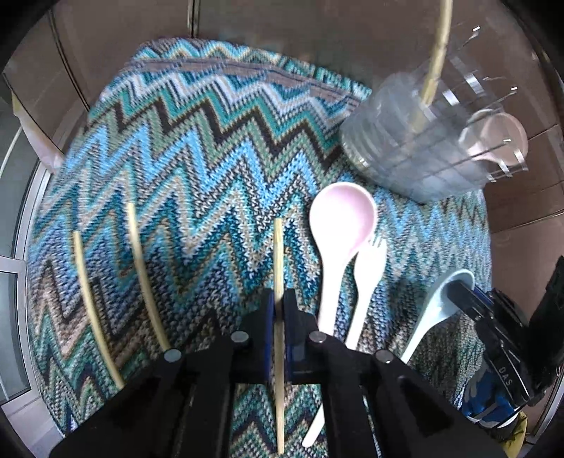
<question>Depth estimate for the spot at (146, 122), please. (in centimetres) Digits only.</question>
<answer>13.6</answer>
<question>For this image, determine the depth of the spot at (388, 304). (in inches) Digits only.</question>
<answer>6.5</answer>
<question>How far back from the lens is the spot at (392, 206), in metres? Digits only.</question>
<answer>0.185</answer>
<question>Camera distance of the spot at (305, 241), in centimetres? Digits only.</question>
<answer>15.5</answer>
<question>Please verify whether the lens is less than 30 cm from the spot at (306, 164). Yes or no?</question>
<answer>Yes.</answer>
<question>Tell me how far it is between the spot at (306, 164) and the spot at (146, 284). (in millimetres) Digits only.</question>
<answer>148</answer>
